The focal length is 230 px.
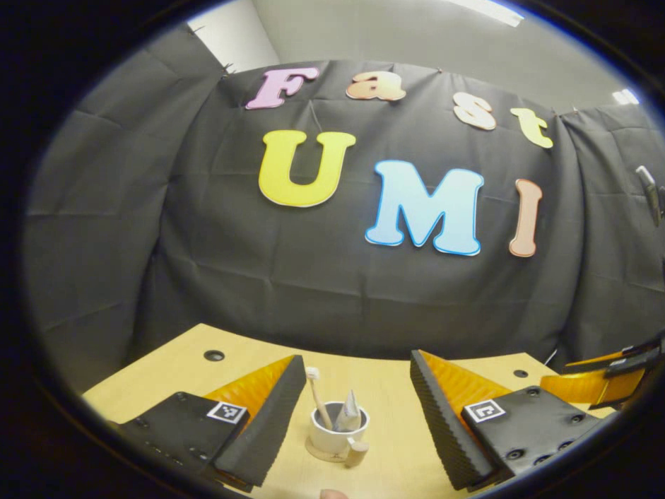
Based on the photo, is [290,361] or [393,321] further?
[393,321]

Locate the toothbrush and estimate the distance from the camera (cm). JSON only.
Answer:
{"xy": [319, 404], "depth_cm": 26.7}

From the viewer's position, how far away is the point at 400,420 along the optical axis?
33.0cm

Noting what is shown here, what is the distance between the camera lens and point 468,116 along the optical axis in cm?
69.8

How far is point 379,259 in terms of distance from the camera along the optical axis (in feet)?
2.479

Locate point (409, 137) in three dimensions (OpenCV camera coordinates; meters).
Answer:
(0.287, -0.503, 0.746)

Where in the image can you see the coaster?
[324,455]

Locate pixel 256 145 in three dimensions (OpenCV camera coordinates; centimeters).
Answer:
(-33.1, -49.2, 81.8)

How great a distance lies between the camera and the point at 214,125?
2.770 ft

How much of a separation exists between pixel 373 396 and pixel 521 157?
1.184 meters

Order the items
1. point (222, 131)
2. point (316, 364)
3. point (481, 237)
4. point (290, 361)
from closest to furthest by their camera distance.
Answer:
point (290, 361), point (316, 364), point (481, 237), point (222, 131)

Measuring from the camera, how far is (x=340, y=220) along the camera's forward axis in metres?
0.775

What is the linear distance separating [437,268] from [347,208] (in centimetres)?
39.8

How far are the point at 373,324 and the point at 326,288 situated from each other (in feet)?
0.733

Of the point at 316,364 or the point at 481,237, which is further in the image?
the point at 481,237

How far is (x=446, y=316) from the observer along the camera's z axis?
71.5cm

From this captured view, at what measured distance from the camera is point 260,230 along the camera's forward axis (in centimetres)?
80.2

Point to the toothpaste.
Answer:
(349, 413)

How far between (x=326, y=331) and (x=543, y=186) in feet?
3.891

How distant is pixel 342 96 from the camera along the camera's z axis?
78.6cm
